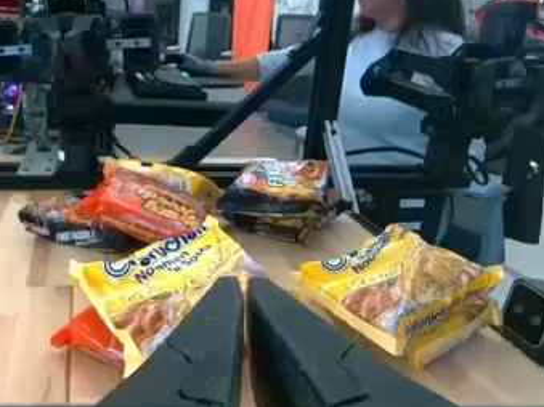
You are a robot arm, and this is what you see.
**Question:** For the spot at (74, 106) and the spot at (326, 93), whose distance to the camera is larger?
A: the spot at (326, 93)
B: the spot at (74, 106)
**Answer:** A

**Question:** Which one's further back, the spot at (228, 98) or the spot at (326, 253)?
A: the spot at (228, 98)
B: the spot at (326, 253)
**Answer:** A

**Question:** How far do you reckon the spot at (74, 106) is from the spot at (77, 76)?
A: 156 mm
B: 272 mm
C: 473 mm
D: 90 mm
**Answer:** A

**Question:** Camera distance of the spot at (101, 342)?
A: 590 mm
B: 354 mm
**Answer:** B

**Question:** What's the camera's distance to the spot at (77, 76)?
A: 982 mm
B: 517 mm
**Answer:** B

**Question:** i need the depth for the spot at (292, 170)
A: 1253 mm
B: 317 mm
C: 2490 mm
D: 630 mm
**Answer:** D

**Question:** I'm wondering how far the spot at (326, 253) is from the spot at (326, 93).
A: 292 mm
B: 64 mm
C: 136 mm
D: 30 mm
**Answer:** A

